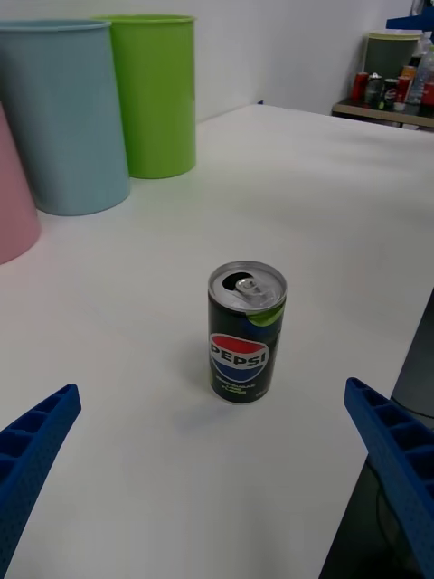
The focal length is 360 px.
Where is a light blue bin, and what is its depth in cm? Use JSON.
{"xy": [59, 97], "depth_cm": 41.9}
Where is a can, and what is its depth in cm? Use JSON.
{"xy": [246, 310], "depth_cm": 21.8}
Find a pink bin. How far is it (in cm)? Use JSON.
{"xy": [18, 220], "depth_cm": 42.5}
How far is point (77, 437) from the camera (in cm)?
26.0
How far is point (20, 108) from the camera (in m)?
0.423
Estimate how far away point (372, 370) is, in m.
0.306
